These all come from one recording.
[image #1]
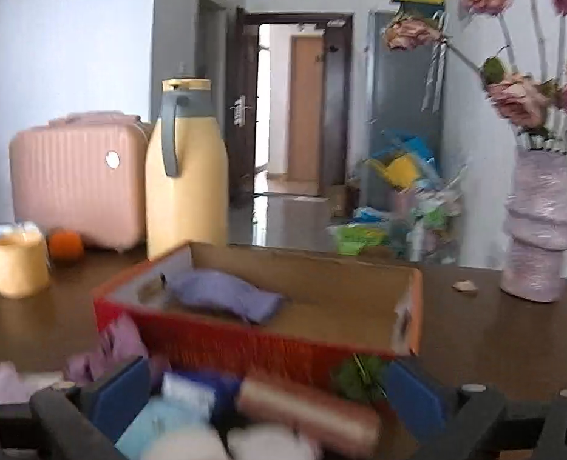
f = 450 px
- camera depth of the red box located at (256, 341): 0.40 metres
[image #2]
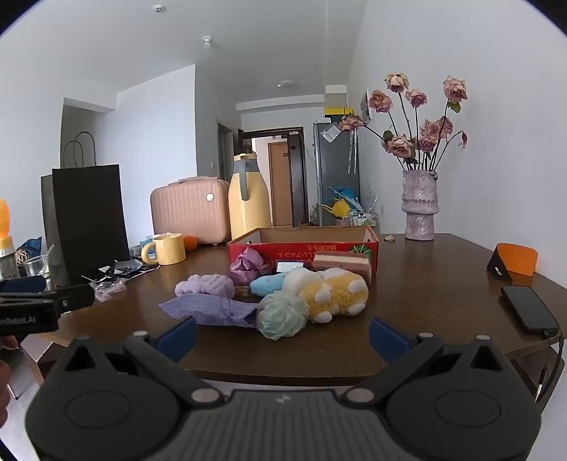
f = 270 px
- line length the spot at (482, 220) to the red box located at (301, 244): 0.66 metres
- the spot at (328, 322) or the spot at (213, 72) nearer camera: The spot at (328, 322)
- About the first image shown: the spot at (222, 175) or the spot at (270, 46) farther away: The spot at (270, 46)
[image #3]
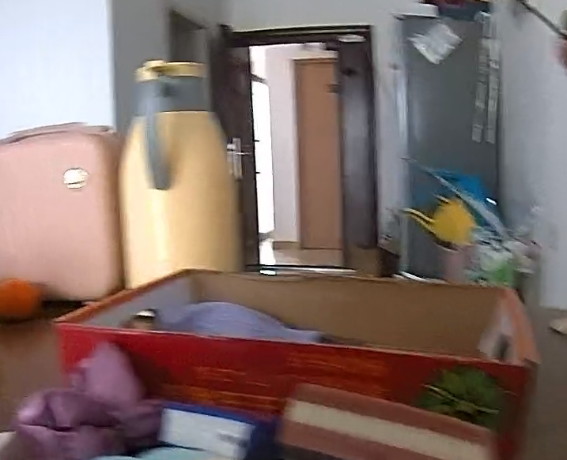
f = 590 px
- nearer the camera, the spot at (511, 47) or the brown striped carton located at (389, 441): The brown striped carton located at (389, 441)
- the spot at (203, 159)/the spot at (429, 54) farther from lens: The spot at (429, 54)
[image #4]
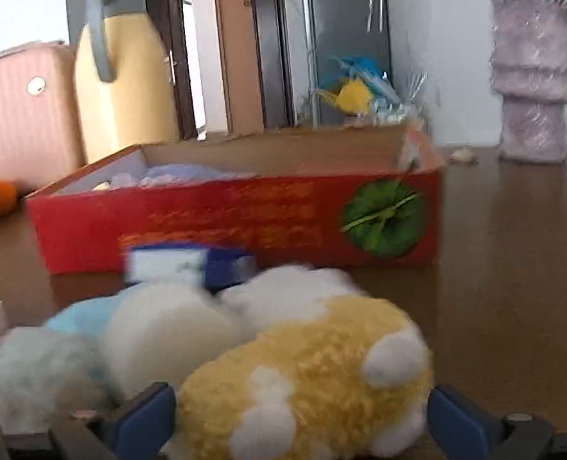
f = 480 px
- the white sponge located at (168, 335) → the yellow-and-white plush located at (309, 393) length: 0.07 metres
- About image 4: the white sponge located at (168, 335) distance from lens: 0.18 metres
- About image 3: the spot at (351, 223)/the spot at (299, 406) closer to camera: The spot at (299, 406)
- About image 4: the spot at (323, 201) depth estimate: 0.32 metres
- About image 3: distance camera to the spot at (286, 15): 4.87 metres
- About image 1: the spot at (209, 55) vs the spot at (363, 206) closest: The spot at (363, 206)
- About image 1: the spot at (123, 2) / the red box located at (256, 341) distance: 3.11 metres
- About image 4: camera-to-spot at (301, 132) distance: 0.54 metres
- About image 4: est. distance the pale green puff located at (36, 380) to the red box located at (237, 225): 0.20 metres
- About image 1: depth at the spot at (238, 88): 4.52 metres
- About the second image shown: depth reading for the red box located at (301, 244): 0.55 metres
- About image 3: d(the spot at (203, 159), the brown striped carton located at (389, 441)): 0.49 metres
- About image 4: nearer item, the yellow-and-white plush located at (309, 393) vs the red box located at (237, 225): The yellow-and-white plush
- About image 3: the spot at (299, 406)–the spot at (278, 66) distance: 5.20 metres
